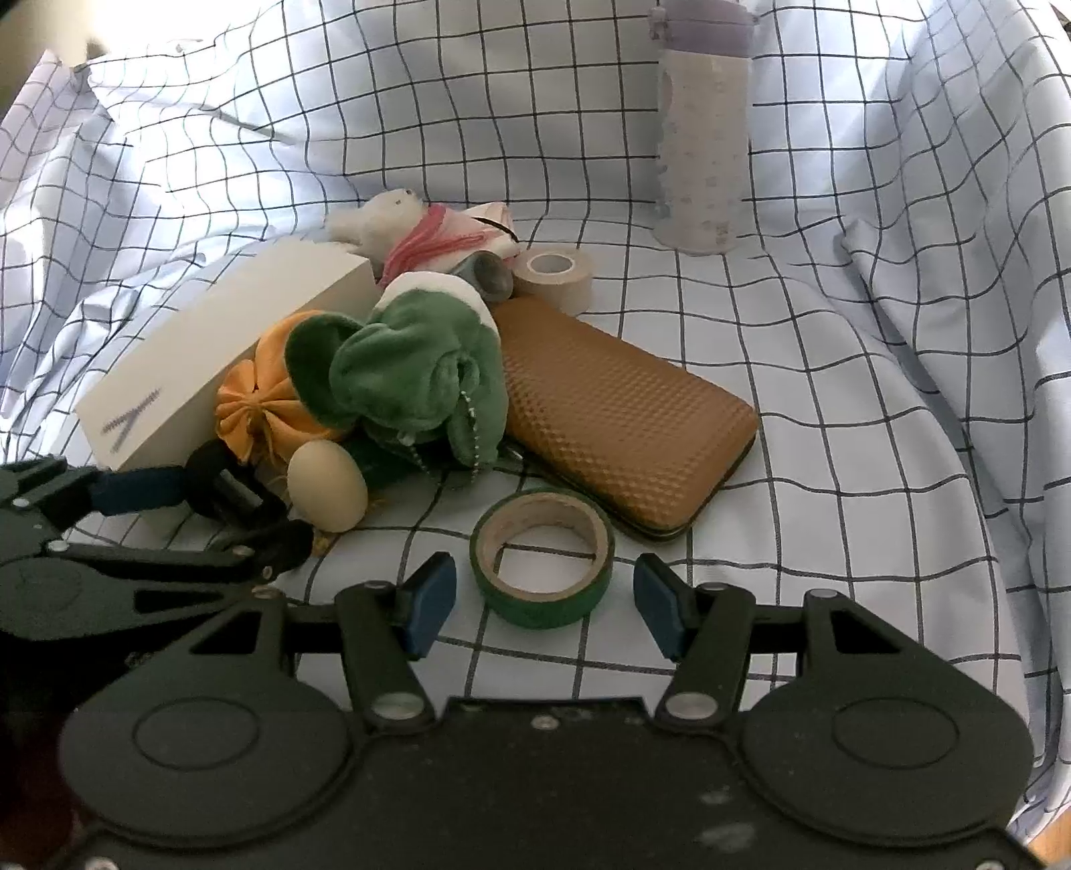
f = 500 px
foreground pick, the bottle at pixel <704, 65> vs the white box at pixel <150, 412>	The white box.
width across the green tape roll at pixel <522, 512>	5 centimetres.
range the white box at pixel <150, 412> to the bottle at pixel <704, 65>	35 centimetres.
